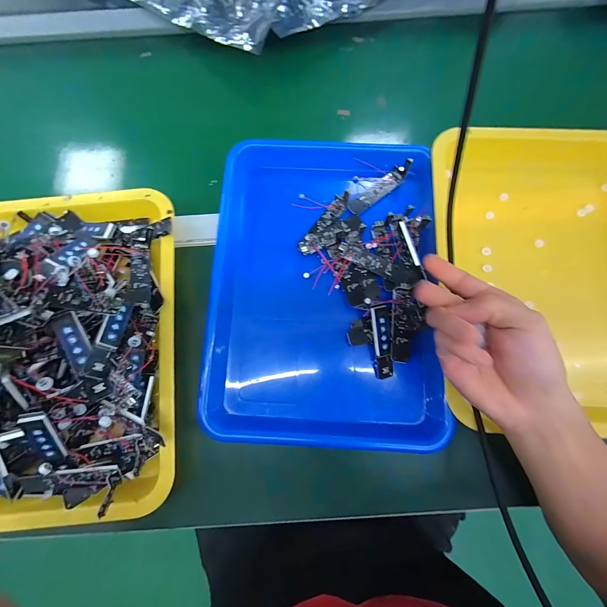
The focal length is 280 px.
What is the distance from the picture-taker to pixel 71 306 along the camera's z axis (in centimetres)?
23.7

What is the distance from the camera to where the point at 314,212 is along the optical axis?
330mm

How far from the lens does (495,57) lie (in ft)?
1.691

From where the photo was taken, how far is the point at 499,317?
0.201m

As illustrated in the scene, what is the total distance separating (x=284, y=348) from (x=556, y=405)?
0.758 feet

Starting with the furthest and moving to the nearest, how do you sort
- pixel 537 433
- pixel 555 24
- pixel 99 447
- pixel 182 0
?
pixel 555 24 > pixel 182 0 > pixel 99 447 > pixel 537 433

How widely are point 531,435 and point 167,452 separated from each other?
11.98 inches

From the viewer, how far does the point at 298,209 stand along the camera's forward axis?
33.0 centimetres

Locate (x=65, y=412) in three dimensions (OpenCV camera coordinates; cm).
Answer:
(-20.5, 9.4, 24.4)

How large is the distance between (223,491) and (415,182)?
1.343 feet

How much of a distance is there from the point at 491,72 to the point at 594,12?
14.2 centimetres

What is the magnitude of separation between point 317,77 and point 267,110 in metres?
0.095

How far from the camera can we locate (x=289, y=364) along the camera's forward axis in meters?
0.310

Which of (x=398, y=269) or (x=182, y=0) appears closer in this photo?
(x=398, y=269)

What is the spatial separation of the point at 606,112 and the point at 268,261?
2.883 ft

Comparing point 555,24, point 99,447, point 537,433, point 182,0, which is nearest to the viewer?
point 537,433

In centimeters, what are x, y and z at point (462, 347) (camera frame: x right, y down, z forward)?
(10.9, 3.0, 19.3)

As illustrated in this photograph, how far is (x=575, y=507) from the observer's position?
220 millimetres

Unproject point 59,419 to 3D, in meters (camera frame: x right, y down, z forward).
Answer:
(-0.206, 0.098, 0.239)

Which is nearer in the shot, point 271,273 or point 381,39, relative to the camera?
point 271,273

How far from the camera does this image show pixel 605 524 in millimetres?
212

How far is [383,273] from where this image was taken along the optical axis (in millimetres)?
309
